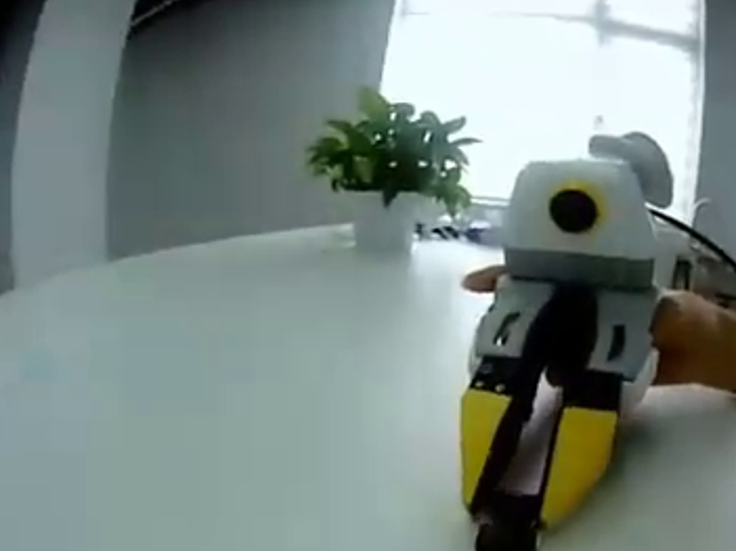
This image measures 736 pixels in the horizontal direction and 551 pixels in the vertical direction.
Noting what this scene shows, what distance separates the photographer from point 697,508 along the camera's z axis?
0.125 meters

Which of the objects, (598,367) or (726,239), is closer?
(598,367)

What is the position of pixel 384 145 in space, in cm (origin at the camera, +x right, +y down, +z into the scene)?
(2.5, -28.0, 92.8)

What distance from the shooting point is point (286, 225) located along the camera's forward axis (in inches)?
104.89

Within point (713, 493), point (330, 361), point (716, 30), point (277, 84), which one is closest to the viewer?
point (713, 493)

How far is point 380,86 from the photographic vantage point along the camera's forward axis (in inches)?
94.04

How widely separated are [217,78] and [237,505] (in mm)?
3159

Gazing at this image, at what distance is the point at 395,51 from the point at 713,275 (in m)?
2.127

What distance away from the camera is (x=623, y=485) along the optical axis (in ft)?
0.485

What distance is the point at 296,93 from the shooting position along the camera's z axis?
8.381 feet

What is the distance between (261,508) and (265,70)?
9.612 feet

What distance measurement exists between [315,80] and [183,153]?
3.497 ft

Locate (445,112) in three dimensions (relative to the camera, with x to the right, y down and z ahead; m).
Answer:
(0.386, -0.939, 2.375)

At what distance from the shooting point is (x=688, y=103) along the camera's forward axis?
5.927 ft

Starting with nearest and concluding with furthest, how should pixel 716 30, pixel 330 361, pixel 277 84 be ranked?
pixel 330 361
pixel 716 30
pixel 277 84

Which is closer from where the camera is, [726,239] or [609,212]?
[609,212]

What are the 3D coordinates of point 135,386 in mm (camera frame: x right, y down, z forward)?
(-153, 60, 251)

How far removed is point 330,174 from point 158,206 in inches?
98.26

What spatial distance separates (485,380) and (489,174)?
7.550 ft

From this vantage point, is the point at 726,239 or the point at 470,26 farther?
the point at 470,26

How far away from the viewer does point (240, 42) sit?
8.746ft

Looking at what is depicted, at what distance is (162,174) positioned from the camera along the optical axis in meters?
2.958

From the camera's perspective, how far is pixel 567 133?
211.4cm
